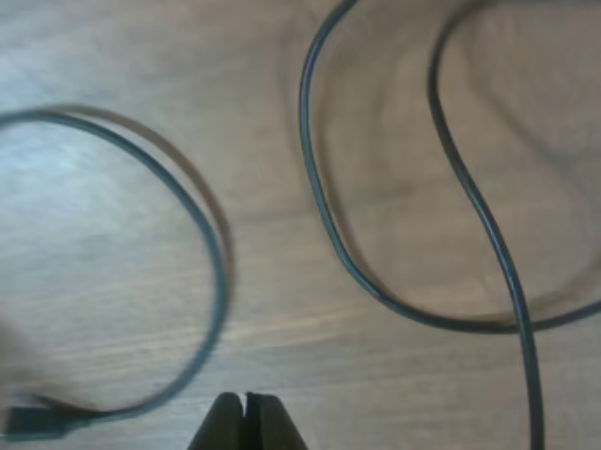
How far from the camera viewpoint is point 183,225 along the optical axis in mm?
227

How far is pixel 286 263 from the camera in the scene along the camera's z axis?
226 millimetres

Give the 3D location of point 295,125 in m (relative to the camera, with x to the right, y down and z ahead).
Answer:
(-0.002, -0.037, 0.212)

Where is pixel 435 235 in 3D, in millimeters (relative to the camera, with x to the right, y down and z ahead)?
(49, 4, 216)

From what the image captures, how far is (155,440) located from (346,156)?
0.505ft

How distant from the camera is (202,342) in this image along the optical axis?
0.239 meters

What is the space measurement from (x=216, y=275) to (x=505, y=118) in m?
0.123

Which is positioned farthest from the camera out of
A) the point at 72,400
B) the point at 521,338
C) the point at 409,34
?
the point at 72,400

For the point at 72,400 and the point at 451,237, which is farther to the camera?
the point at 72,400

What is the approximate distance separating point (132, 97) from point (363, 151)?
0.092 metres

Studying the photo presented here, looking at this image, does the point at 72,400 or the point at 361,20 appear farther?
the point at 72,400

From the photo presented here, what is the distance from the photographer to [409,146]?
8.22 inches

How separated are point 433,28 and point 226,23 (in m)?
0.073

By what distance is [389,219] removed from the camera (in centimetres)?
21.6

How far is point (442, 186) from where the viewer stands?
0.693 ft

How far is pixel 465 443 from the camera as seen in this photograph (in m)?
0.235

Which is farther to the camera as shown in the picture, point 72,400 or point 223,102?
point 72,400

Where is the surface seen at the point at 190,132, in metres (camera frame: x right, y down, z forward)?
(-0.043, -0.036, 0.217)

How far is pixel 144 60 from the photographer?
8.37 inches

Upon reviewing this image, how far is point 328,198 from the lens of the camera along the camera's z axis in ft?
0.713

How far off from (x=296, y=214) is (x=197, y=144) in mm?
47

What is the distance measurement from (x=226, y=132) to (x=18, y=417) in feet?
0.557

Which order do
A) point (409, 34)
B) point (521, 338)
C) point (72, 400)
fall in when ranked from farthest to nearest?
1. point (72, 400)
2. point (521, 338)
3. point (409, 34)
